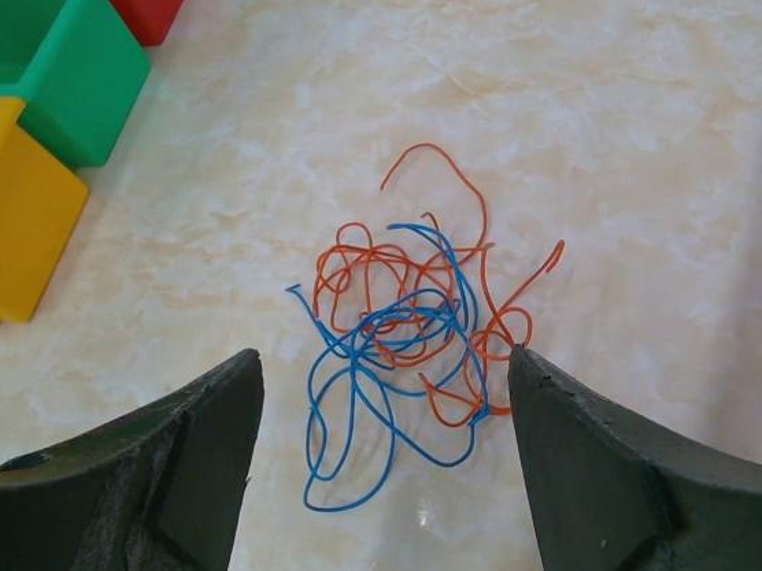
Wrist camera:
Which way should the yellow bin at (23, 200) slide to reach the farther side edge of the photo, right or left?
right
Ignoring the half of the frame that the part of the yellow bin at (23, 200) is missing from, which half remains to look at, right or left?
left
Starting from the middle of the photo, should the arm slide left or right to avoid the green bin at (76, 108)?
right
